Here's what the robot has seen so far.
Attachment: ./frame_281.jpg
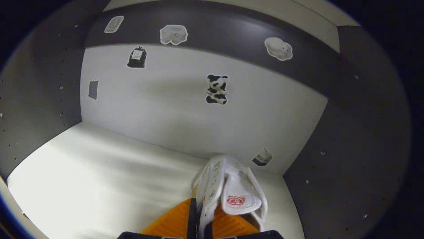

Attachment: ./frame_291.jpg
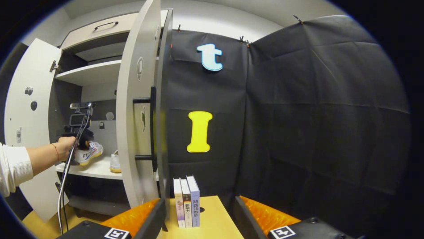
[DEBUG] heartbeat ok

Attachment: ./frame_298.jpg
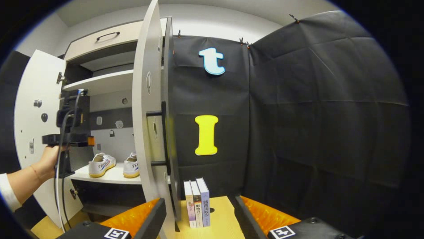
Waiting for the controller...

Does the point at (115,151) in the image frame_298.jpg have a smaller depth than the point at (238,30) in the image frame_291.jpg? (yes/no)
Yes.
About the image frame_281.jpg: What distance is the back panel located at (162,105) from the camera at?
~232 mm.
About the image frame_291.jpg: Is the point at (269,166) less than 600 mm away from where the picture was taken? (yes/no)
No.
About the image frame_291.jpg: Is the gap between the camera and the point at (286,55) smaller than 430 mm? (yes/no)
No.
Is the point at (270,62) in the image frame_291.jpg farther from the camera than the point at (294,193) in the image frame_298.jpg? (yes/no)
Yes.
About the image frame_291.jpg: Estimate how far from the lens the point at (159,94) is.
~392 mm.
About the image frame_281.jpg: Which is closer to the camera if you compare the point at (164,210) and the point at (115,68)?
The point at (164,210).
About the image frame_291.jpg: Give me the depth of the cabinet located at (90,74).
~416 mm.
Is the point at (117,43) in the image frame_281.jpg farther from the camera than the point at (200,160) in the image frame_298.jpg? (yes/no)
No.
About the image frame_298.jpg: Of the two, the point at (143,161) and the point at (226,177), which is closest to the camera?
The point at (143,161).
